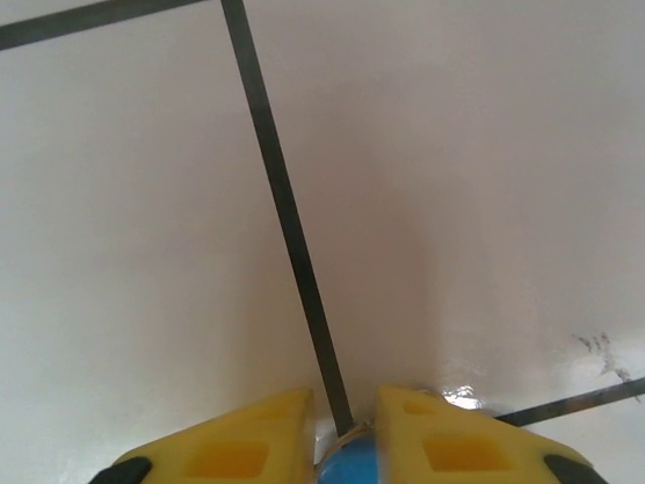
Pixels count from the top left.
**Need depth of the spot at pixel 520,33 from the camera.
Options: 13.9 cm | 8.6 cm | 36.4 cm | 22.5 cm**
8.6 cm

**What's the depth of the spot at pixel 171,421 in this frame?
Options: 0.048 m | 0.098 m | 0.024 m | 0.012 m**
0.098 m

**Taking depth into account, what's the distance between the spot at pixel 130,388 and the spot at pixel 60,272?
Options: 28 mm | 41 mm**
28 mm

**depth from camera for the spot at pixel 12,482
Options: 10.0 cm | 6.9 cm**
10.0 cm

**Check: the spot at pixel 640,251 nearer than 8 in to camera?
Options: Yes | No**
Yes

